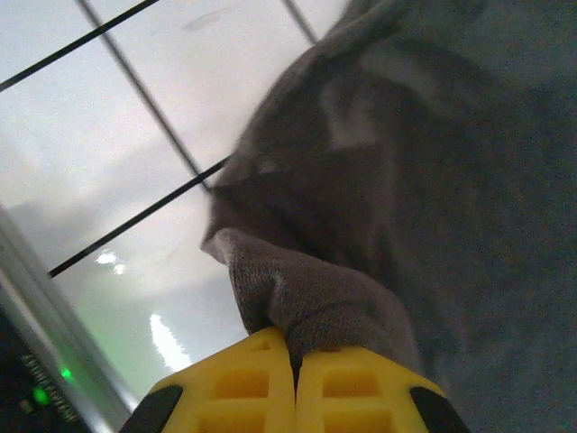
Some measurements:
- the spot at pixel (572, 174) observed depth: 21.7 centimetres
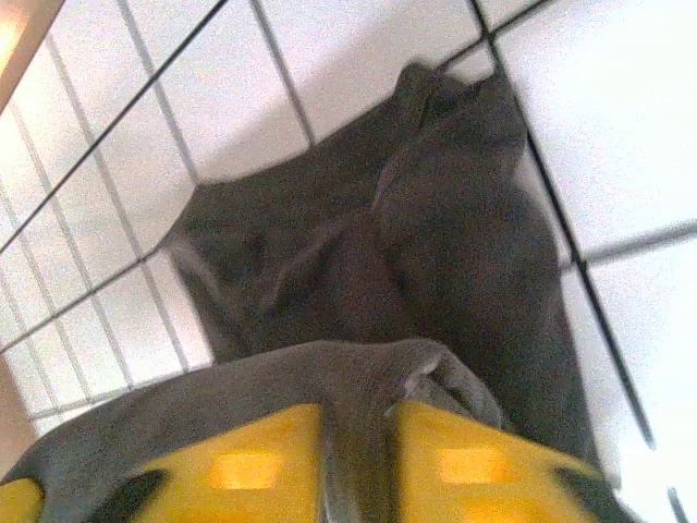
- the spot at pixel (93, 36) observed depth: 31.3 centimetres
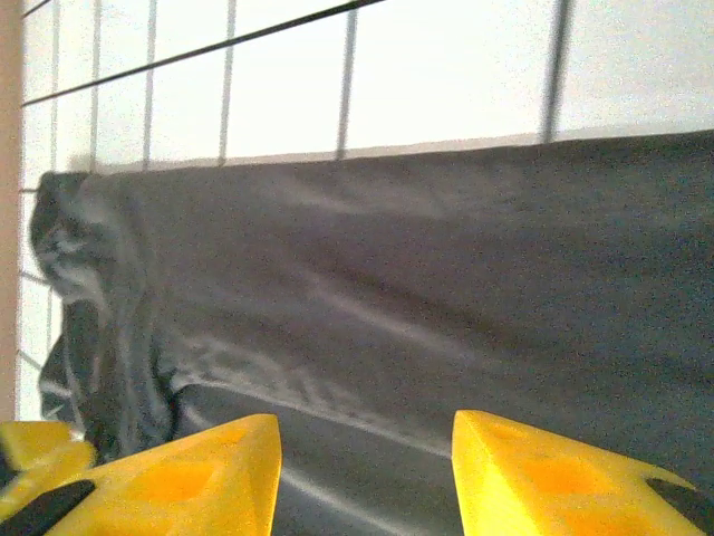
- the spot at pixel (133, 380) observed depth: 30.2 centimetres
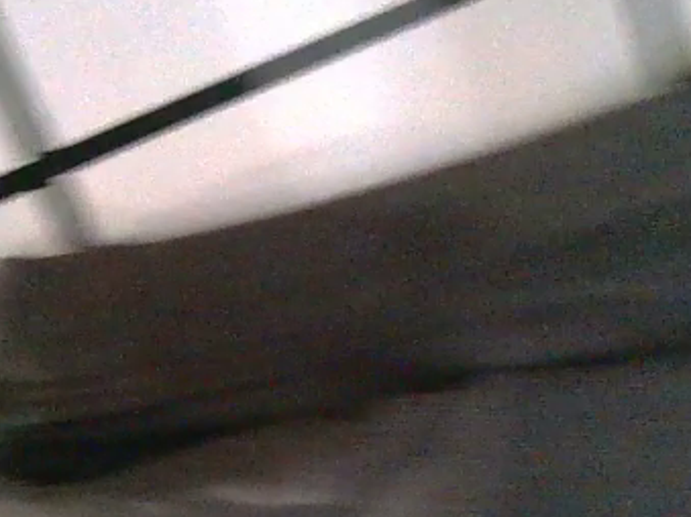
- the spot at pixel (465, 401) observed depth: 14.0 centimetres
